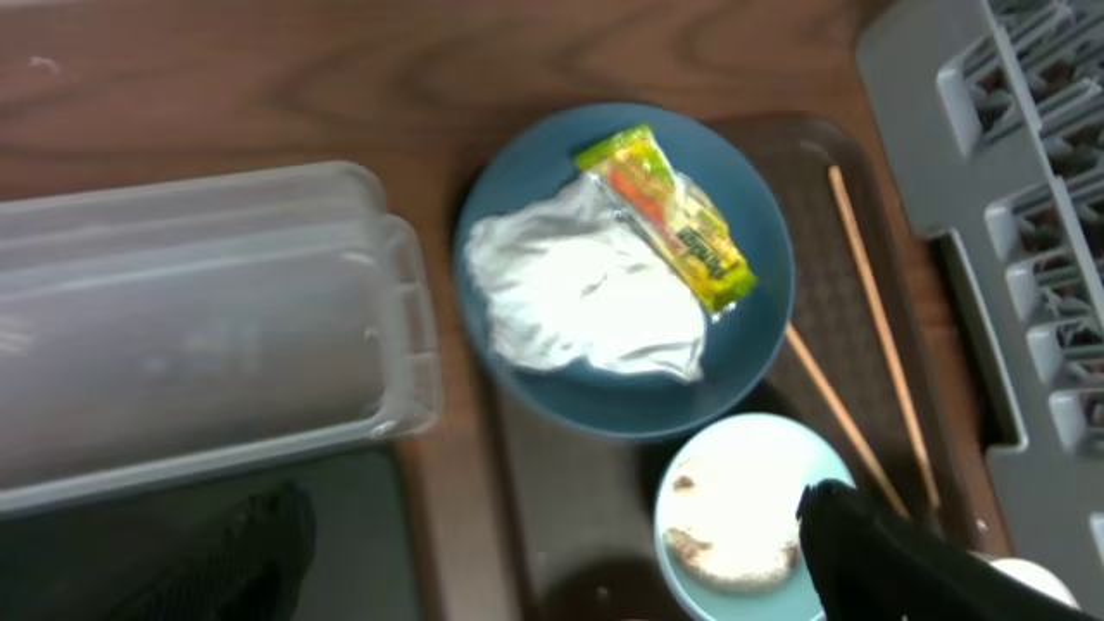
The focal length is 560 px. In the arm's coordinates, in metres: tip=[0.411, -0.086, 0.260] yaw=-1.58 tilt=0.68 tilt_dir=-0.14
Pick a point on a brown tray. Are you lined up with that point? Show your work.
Brown tray: at (580, 480)
Going straight down, the gripper lands at: (508, 455)
Error right in the image ≈ 0.045 m
Error up in the image ≈ -0.016 m
Image right, in the arm's axes = (cos(yaw), sin(yaw)) = (cos(-1.58), sin(-1.58)) = (-0.009, -1.000)
Image up, in the arm's axes = (-sin(yaw), cos(yaw)) = (1.000, -0.009)
Move = error right × image right + error up × image up = 0.045 × (-0.009, -1.000) + (-0.016) × (1.000, -0.009) = (-0.016, -0.045) m
New position = tip + move = (0.411, -0.086) + (-0.016, -0.045) = (0.395, -0.131) m
Length of the move = √((-0.016)² + (-0.045)²) = 0.048 m
Lined up (within 0.02 m)? 0.048 ≥ 0.02, so no
